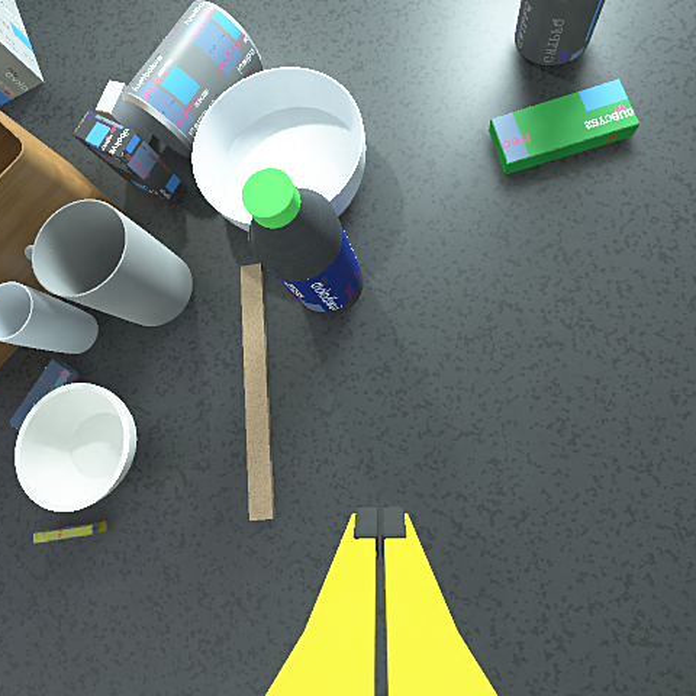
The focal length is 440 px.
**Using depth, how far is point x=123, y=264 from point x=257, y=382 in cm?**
13.1

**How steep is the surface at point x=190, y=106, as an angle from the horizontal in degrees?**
59

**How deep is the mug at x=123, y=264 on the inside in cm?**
8.8

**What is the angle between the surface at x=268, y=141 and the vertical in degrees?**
90

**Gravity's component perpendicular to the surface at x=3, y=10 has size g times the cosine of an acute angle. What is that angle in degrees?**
90

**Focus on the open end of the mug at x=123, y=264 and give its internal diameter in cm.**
7.3

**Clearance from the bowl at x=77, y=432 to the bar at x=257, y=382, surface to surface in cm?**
8.5

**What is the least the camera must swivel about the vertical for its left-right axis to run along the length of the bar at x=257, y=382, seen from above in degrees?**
85

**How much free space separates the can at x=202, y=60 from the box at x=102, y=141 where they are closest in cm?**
2.0

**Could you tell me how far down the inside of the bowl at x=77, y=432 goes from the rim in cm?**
3.0

